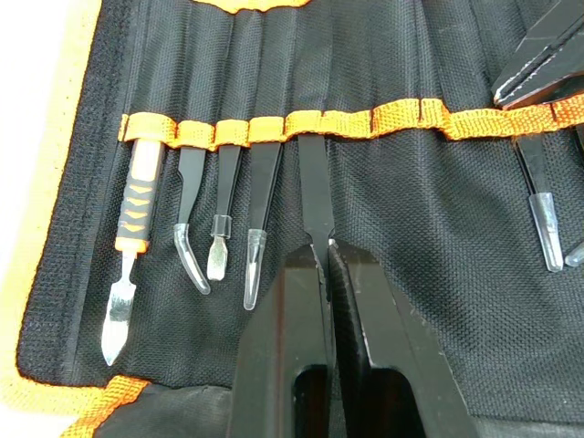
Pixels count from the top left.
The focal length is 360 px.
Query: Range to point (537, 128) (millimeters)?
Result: Maybe 109 millimeters.
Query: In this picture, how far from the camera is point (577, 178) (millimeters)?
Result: Its depth is about 104 millimeters.
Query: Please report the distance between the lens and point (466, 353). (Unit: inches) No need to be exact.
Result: Maybe 4 inches.
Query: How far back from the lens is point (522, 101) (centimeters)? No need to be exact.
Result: 11 centimeters or so.
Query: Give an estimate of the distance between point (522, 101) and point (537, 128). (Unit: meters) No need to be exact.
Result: The distance is about 0.01 meters.
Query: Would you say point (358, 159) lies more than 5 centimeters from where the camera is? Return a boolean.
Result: True
